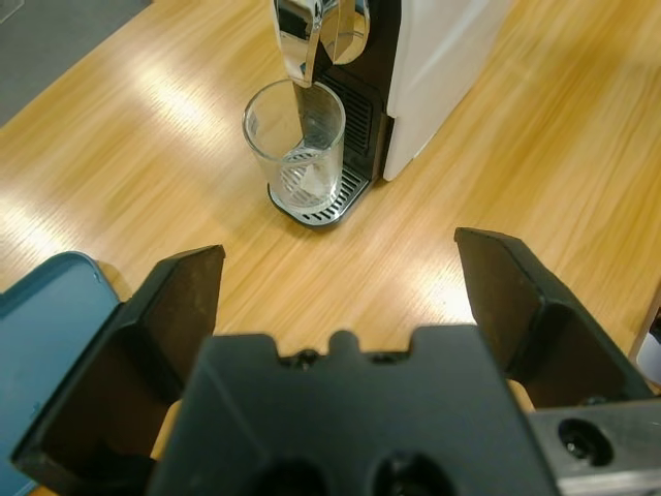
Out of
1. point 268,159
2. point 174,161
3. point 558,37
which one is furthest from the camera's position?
point 558,37

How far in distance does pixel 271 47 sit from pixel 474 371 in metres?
0.451

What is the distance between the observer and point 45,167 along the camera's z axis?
334 mm

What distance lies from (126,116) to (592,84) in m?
0.550

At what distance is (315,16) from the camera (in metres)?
0.151

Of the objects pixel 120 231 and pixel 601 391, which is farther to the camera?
pixel 120 231

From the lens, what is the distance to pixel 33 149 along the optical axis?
34.2 cm

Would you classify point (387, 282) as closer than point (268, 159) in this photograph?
No

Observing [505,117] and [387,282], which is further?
[505,117]

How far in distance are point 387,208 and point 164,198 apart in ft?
0.766

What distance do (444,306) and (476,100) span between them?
245 millimetres

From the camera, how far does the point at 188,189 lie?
12.77 inches

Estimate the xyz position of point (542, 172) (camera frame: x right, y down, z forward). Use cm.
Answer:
(21.8, -10.2, 32.5)

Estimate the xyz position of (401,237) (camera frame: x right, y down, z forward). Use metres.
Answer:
(0.064, -0.031, 0.306)

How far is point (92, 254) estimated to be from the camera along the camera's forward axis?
30.5cm

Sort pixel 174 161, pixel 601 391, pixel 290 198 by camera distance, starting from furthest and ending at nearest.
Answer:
pixel 174 161
pixel 290 198
pixel 601 391

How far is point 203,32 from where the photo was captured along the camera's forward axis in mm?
388

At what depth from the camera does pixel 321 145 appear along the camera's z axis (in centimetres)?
29.5

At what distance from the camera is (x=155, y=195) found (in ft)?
1.059

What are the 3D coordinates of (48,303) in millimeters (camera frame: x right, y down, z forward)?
(-277, 34, 290)

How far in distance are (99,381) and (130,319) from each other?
15mm

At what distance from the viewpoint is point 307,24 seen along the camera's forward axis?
0.156m

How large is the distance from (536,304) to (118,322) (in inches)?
4.03
